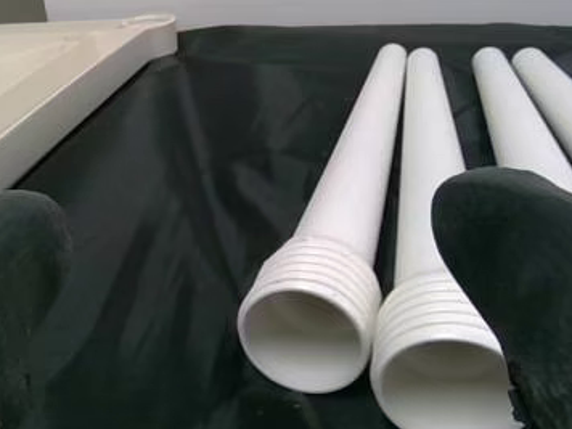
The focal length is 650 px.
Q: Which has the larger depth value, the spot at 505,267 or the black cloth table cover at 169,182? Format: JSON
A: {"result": "black cloth table cover at 169,182"}
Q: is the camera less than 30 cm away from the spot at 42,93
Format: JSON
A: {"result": false}
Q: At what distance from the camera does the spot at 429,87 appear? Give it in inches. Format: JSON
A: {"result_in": 17.0}
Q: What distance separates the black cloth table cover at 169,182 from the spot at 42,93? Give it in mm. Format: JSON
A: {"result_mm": 144}
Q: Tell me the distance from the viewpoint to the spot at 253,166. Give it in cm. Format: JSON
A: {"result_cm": 39.1}
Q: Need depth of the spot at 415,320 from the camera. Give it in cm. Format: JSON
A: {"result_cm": 21.4}
